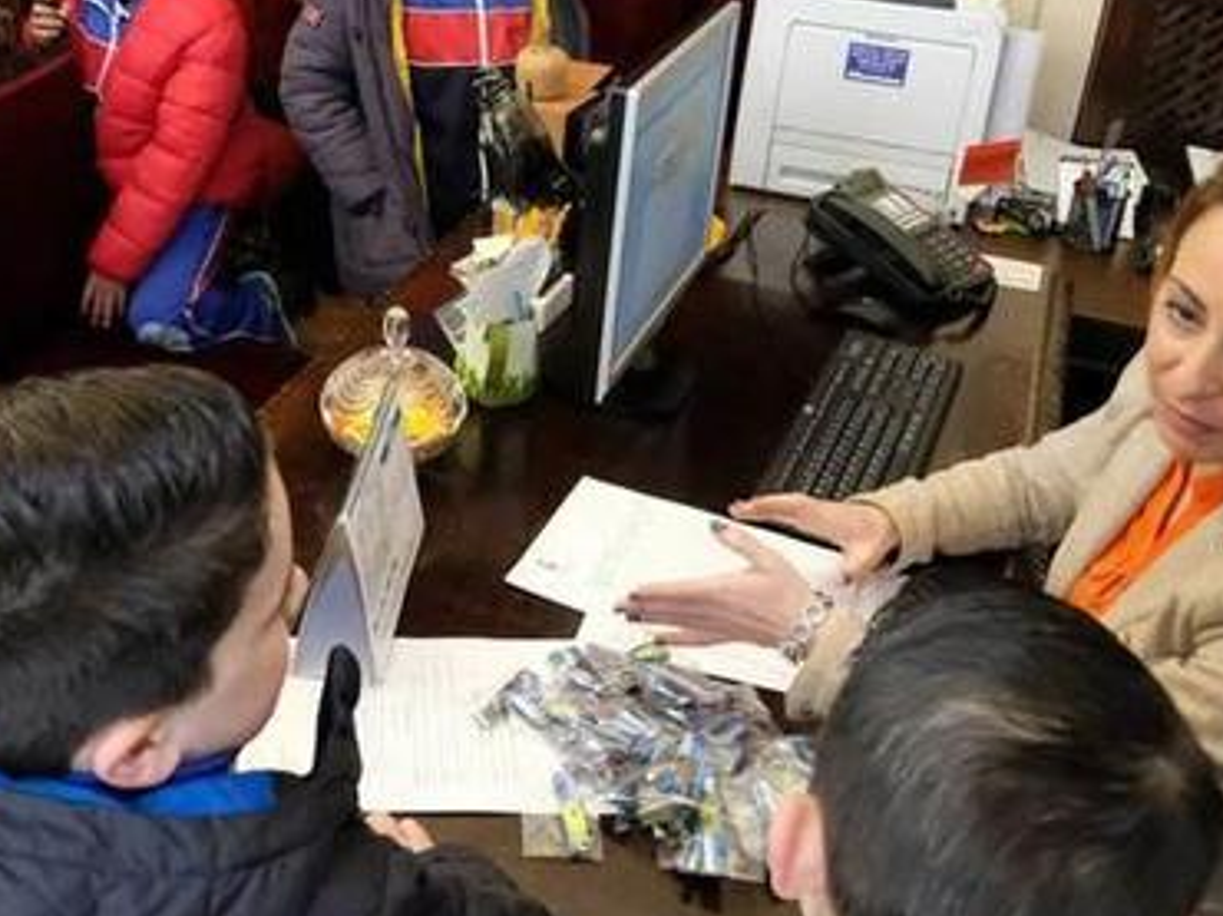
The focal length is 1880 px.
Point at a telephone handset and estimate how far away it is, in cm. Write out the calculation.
Pixel: (900, 246)
Edge pixels: (824, 193), (986, 305)
Apparent span = √((986 − 824)² + (305 − 193)²) = 197 px
Physical span ≈ 24.3 cm
Depth = focal length × physical span ÷ apparent span = 1880 × 24.3 ÷ 197 = 231.9 cm
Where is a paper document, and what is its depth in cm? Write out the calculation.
Pixel: (428, 732)
Edge pixels: (256, 735), (543, 739)
Apparent span = √((543 − 256)² + (739 − 735)²) = 287 px
Physical span ≈ 23.5 cm
Depth = focal length × physical span ÷ apparent span = 1880 × 23.5 ÷ 287 = 153.9 cm
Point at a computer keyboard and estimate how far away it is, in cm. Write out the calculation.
Pixel: (864, 418)
Edge pixels: (761, 491), (946, 358)
Apparent span = √((946 − 761)² + (491 − 358)²) = 228 px
Physical span ≈ 24.5 cm
Depth = focal length × physical span ÷ apparent span = 1880 × 24.5 ÷ 228 = 202.0 cm
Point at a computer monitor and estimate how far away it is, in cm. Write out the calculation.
Pixel: (642, 203)
Edge pixels: (583, 401), (718, 8)
Apparent span = √((718 − 583)² + (401 − 8)²) = 416 px
Physical span ≈ 42.5 cm
Depth = focal length × physical span ÷ apparent span = 1880 × 42.5 ÷ 416 = 192.1 cm
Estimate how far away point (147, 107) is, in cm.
284.5
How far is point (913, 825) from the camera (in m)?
1.074
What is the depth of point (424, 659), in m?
1.625
